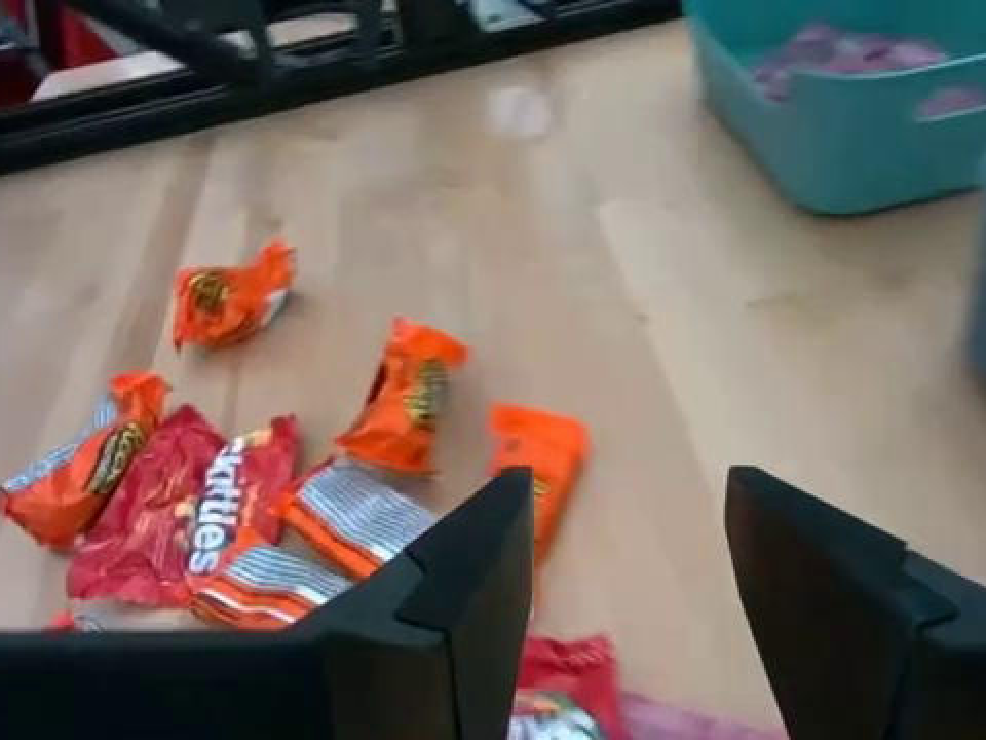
(1) how far the packet at pixel column 54, row 496 from gripper fingers
Solution: Looks like 10.0 inches.
(2) Align with the red sweet at pixel column 130, row 556: left or right?
Solution: I'm going with left.
(3) Can you tell me the distance from the gripper's fingers to the orange candy at pixel column 387, row 440?
Solution: 6.1 inches in a straight line.
